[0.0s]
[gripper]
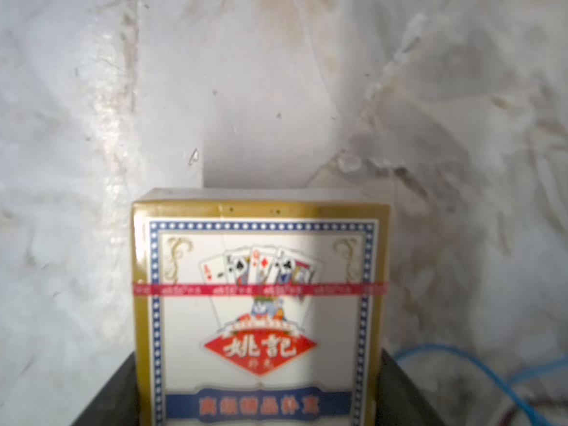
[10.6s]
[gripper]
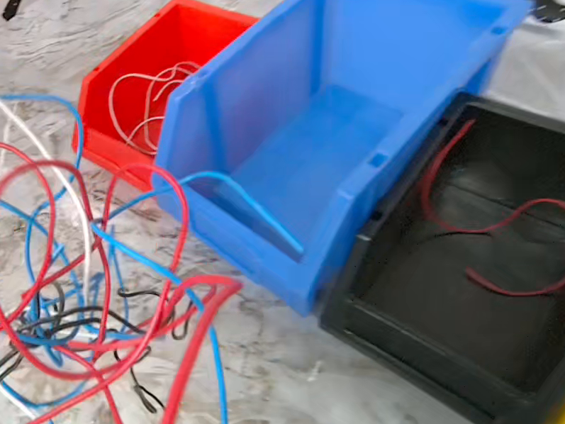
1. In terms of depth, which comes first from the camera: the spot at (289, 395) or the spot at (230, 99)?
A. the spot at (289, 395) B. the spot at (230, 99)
A. the spot at (289, 395)
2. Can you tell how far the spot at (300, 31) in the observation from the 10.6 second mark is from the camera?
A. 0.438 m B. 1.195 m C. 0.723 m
A. 0.438 m
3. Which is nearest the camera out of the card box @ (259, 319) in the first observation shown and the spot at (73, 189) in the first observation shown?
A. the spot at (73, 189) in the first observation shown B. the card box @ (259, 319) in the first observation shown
B. the card box @ (259, 319) in the first observation shown
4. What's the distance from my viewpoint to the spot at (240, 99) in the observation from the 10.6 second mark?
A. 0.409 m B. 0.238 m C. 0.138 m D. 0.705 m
A. 0.409 m
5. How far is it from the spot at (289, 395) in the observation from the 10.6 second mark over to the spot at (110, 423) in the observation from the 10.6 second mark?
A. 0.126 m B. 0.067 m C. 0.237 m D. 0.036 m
A. 0.126 m
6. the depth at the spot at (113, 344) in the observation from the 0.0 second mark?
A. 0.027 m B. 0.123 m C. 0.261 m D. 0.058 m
B. 0.123 m
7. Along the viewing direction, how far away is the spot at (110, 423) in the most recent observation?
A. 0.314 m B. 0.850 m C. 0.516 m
A. 0.314 m
